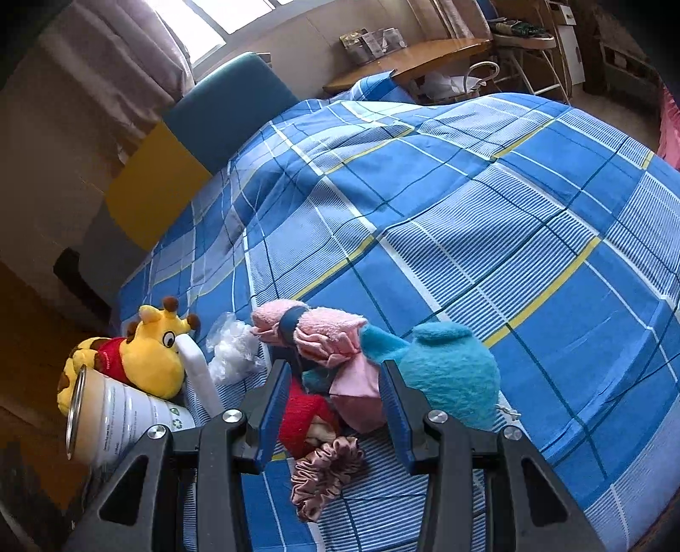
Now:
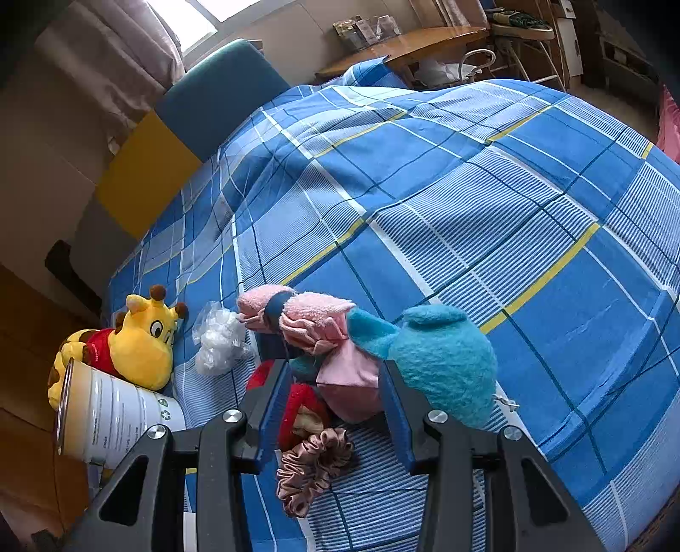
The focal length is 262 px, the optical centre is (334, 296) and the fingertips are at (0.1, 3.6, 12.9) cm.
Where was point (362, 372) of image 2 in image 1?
[373, 384]
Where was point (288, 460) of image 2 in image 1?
[302, 466]
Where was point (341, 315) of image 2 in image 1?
[353, 330]
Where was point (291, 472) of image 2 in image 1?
[305, 478]
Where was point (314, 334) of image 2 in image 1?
[328, 348]
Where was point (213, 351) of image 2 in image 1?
[226, 363]
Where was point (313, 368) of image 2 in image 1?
[326, 380]
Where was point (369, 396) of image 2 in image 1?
[380, 406]
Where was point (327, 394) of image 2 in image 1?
[340, 405]
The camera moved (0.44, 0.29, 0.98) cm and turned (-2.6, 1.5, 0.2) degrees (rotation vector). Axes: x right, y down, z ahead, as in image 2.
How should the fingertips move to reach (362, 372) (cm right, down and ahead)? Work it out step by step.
Match in image 1: (373, 384)
Lens distortion: small
Corrected for the turn = (373, 384) rotated by (2.6, -1.5, -0.2) degrees = (366, 371)
Shift in x = 366 - 362 = 4 px, too small to triangulate
Depth by eye: about 14.6 cm
Right of the camera: about 1.6 cm
Down from the camera: about 4.4 cm
From the fingertips = (right, down, depth) - fingertips = (1.6, 4.4, 14.6) - (0.1, 3.6, 12.9) = (1.5, 0.8, 1.7) cm
Between the fingers? maybe
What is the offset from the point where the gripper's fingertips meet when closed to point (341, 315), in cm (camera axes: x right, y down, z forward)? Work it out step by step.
Match in image 1: (353, 330)
Lens distortion: small
Corrected for the turn = (353, 330) rotated by (2.6, -1.5, -0.2) degrees = (346, 318)
Shift in x = 346 - 341 = 5 px, too small to triangulate
Depth by eye: about 17.7 cm
Right of the camera = (x - centre x) * depth / focal length = (341 - 334) * 17.7 / 262 = 0.5 cm
Down from the camera = (y - centre y) * depth / focal length = (315 - 296) * 17.7 / 262 = 1.3 cm
From the fingertips = (right, down, depth) - fingertips = (0.5, 1.3, 17.7) - (0.1, 3.6, 12.9) = (0.4, -2.3, 4.8) cm
Between the fingers? no
